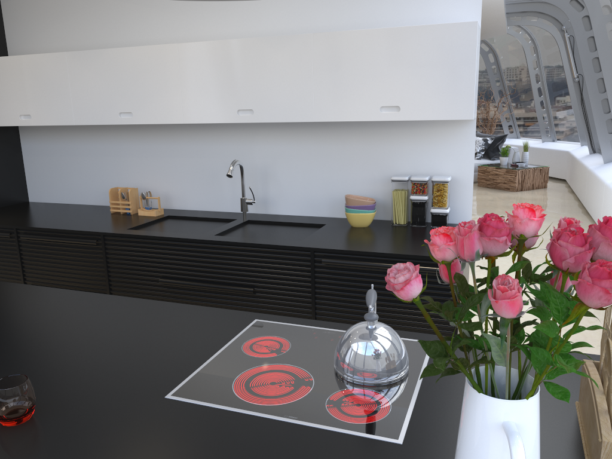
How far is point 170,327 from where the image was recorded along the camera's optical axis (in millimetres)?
1890

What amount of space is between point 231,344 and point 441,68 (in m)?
2.00

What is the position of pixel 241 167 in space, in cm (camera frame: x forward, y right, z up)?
(361, -44, 43)

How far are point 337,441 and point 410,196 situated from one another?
2.29m

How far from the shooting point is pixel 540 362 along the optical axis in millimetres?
834

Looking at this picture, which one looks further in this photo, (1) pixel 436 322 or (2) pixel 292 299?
(2) pixel 292 299

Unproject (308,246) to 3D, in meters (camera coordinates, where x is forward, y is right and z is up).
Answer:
(2.94, 0.01, -0.09)

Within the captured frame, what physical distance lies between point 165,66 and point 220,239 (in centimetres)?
128

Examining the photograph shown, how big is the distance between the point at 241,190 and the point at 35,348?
208 cm

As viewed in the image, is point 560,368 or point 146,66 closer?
point 560,368

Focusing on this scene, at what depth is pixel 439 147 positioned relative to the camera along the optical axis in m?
3.35

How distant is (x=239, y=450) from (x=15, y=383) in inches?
24.8

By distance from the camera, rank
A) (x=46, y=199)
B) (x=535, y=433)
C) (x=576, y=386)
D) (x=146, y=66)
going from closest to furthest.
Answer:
(x=535, y=433)
(x=576, y=386)
(x=146, y=66)
(x=46, y=199)

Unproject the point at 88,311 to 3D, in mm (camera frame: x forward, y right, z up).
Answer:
(2064, -848, -318)

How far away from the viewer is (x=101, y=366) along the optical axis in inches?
63.4

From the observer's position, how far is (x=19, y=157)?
4.56 metres

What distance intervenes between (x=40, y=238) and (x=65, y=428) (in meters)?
2.63

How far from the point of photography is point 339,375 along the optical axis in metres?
1.52

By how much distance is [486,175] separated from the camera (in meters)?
10.3

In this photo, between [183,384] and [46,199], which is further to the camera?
[46,199]

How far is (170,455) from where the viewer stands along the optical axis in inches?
46.7

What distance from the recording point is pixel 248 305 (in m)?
3.16

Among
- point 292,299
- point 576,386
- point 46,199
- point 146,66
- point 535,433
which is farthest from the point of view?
point 46,199
